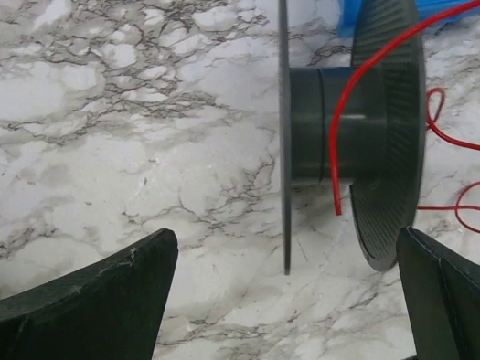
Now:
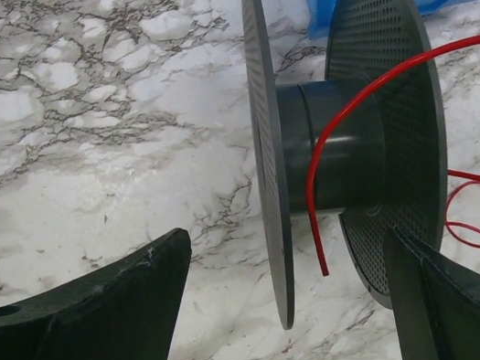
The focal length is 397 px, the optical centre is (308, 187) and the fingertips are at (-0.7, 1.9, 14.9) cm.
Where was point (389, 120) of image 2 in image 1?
[391, 105]
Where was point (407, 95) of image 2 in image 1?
[408, 84]
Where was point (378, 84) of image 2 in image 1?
[375, 61]
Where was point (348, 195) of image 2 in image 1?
[352, 169]
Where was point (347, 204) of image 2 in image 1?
[352, 176]
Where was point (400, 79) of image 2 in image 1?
[404, 70]
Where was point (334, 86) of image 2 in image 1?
[349, 70]
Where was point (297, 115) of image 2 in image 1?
[312, 93]
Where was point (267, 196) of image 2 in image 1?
[282, 170]
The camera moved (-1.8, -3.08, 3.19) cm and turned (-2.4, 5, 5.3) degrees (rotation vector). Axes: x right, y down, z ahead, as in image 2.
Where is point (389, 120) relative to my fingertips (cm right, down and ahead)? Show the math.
Same point in image 1: (391, 105)
Lens distortion: small
With the camera's turn undone = (391, 105) rotated by (2.4, -5, -5.3) degrees = (347, 83)
Shift in x = 347 − 389 = -42 px
Pixels from centre = 347 − 308 = 39 px
Depth = (focal length × move right − pixels from centre × move ahead) ÷ shift = (397 × (-1.8) − 39 × 3.19) ÷ (-42) = (-714.6 − 124.41) ÷ (-42) = -839.01 ÷ (-42) = 20.0 cm
Right of the camera = (x − centre x) × depth ÷ focal length = (389 − 308) × 20.0 ÷ 397 = 4.1 cm
Down from the camera = (y − centre y) × depth ÷ focal length = (120 − 187) × 20.0 ÷ 397 = -3.4 cm
From the fingertips = (right, down, depth) − fingertips = (4.1, -3.4, 20.0) − (-0.7, 1.9, 14.9) = (4.8, -5.3, 5.1) cm
Would the fingertips close on that exact spot? no
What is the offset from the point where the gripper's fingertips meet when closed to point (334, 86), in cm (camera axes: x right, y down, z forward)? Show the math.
Same point in image 1: (349, 70)
Lens distortion: small
With the camera's turn undone = (349, 70) rotated by (2.4, -5, -5.3) degrees = (303, 50)
Shift in y = 50 − 86 = -36 px
Pixels from centre = 50 − 187 = -137 px
Depth = (focal length × move down − pixels from centre × move ahead) ÷ shift = (397 × (-3.08) − (-137) × 3.19) ÷ (-36) = (-1222.76 − (-437.03)) ÷ (-36) = -785.73 ÷ (-36) = 21.8 cm
Right of the camera = (x − centre x) × depth ÷ focal length = (334 − 308) × 21.8 ÷ 397 = 1.4 cm
Down from the camera = (y − centre y) × depth ÷ focal length = (86 − 187) × 21.8 ÷ 397 = -5.5 cm
From the fingertips = (right, down, depth) − fingertips = (1.4, -5.5, 21.8) − (-0.7, 1.9, 14.9) = (2.1, -7.4, 6.9) cm
Would the fingertips close on that exact spot? no
